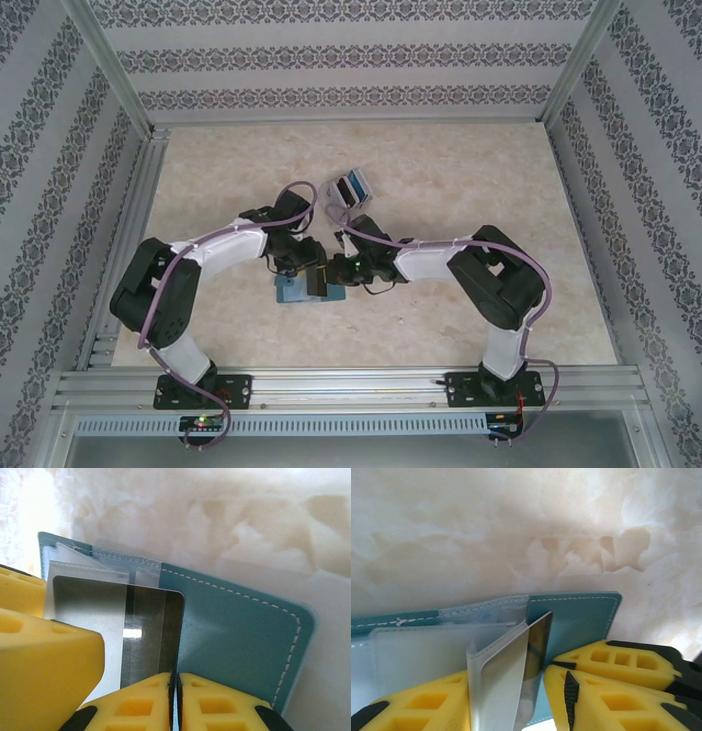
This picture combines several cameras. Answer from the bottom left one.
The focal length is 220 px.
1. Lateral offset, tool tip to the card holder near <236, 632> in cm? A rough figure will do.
right: 2
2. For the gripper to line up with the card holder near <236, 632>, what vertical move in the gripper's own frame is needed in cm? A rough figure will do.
up: 3
